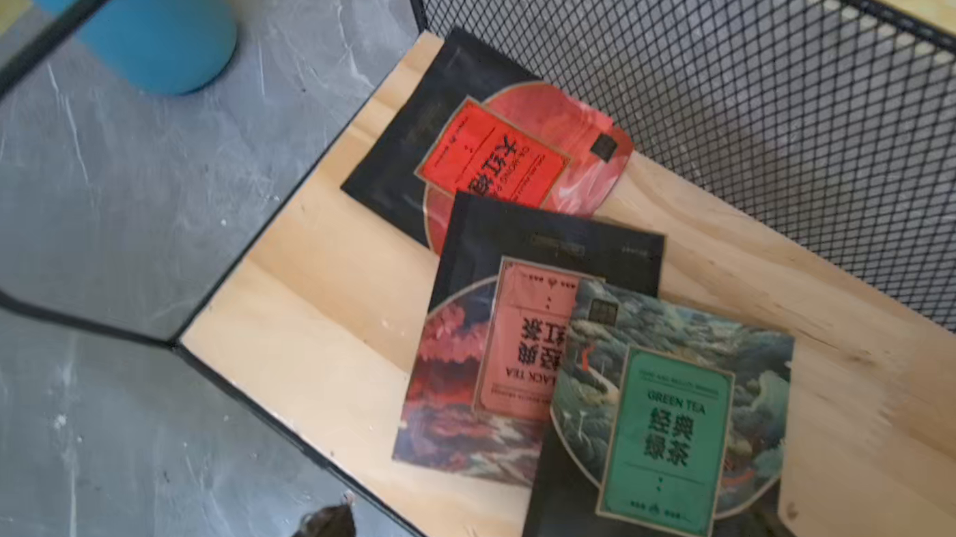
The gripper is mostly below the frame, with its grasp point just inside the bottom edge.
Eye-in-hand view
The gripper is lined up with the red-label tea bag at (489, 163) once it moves 2.0 centimeters to the left and 4.3 centimeters up.
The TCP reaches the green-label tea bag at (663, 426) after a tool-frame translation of 4.1 centimeters to the right, 2.2 centimeters down and 5.2 centimeters forward.
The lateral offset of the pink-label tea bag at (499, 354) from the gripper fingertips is 1.4 centimeters to the left.
